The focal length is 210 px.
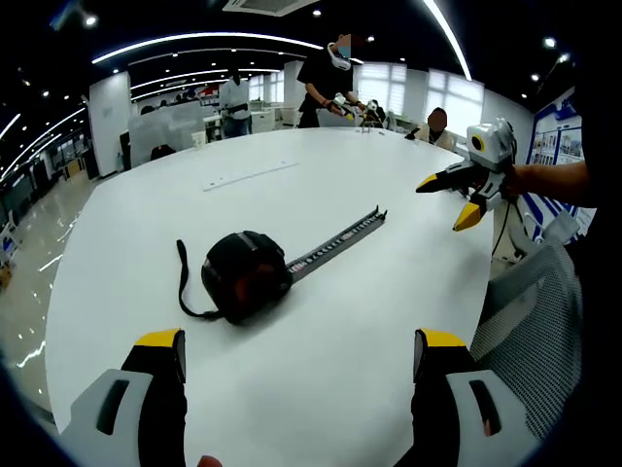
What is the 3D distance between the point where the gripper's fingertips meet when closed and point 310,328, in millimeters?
100

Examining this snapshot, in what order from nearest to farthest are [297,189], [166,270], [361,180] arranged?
[166,270]
[297,189]
[361,180]

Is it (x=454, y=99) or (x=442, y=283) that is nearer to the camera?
(x=442, y=283)

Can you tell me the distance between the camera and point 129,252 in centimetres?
27.4

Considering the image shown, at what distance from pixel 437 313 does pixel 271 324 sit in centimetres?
21.0

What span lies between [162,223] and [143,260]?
0.107 meters

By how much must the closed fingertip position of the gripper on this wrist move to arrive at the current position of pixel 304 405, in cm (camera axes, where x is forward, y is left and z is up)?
(2.5, 0.5, -9.4)

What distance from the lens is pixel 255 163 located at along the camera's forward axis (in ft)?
2.014

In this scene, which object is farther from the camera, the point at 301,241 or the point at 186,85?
the point at 186,85

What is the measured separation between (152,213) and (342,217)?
424 mm

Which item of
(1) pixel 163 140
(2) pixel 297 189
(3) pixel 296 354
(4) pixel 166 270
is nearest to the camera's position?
(3) pixel 296 354

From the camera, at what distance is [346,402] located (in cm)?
14.3

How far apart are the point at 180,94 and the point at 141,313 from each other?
23.134 ft

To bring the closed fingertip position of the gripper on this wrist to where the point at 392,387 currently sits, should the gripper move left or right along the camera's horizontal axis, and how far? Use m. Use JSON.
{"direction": "right", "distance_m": 0.082}

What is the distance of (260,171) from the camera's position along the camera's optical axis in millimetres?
560

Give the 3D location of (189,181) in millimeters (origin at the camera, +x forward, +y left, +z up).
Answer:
(512, 339, 162)

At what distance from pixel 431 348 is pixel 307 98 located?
173.8cm

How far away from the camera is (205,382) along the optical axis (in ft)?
0.481

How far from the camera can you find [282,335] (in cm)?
20.0

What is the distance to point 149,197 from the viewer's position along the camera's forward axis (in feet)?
1.438

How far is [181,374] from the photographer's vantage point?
0.223 feet

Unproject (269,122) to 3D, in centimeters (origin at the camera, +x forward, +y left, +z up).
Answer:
(316.1, 63.3, 202.0)

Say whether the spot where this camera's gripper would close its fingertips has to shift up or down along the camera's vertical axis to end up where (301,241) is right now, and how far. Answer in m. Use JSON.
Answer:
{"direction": "up", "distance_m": 0.052}

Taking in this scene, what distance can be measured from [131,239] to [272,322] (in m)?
0.336

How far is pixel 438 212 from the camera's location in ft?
1.404

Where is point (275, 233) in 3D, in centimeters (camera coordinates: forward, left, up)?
(33.3, 5.0, 0.6)

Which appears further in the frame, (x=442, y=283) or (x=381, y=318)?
(x=442, y=283)
